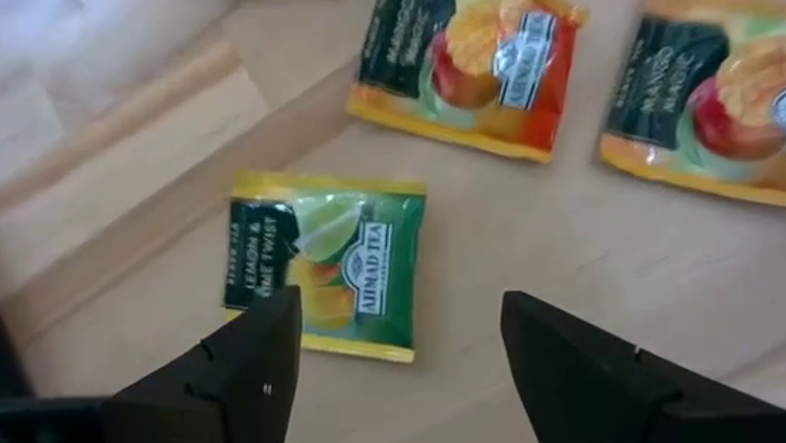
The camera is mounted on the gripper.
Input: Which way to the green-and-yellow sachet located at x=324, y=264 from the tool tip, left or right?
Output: Left.
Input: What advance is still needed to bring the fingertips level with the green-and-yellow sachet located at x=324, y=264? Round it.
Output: 6 cm.
